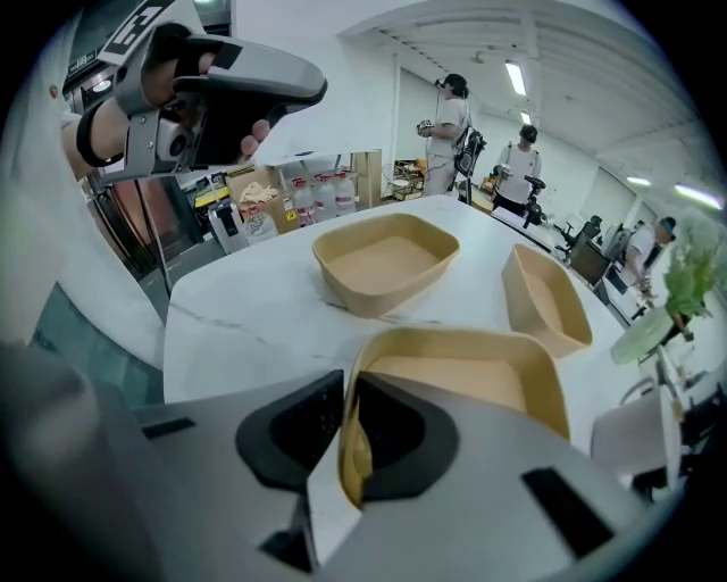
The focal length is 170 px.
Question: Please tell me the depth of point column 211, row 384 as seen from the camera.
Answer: The camera is 0.120m from point column 211, row 384.

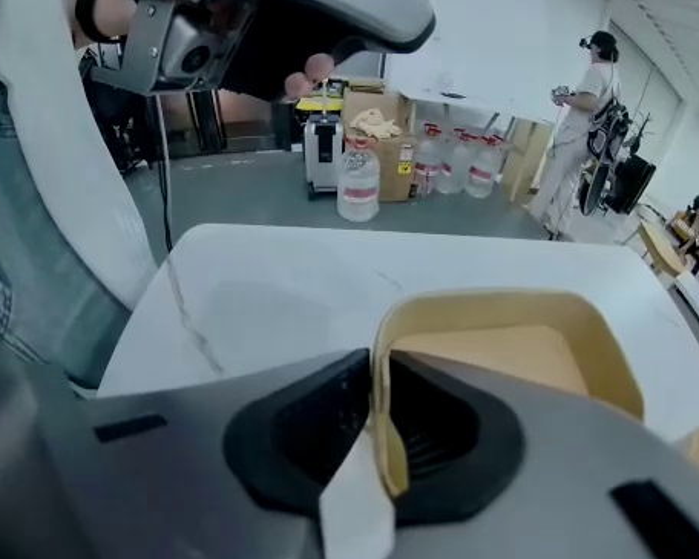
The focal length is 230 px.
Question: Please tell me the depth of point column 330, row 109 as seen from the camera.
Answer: The camera is 1.478m from point column 330, row 109.

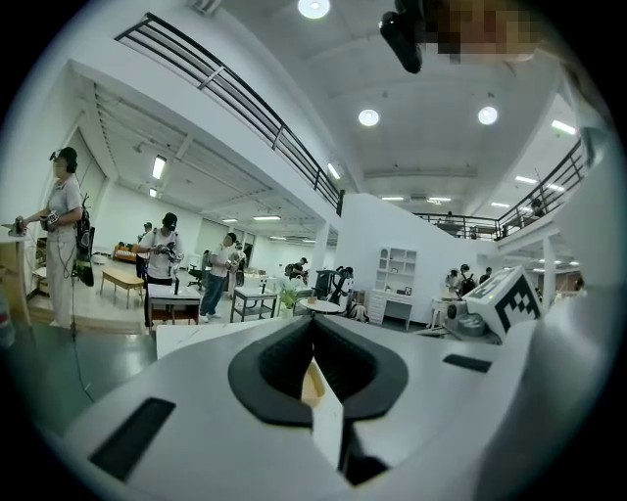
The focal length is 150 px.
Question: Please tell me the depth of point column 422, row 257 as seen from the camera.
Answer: The camera is 3.297m from point column 422, row 257.

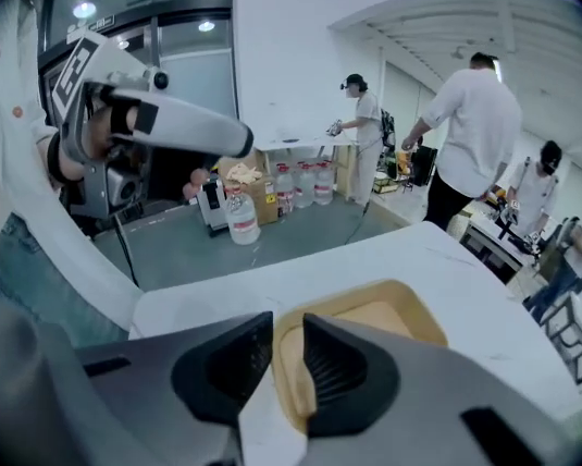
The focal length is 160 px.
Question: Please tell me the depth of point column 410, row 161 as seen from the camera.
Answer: The camera is 3.288m from point column 410, row 161.

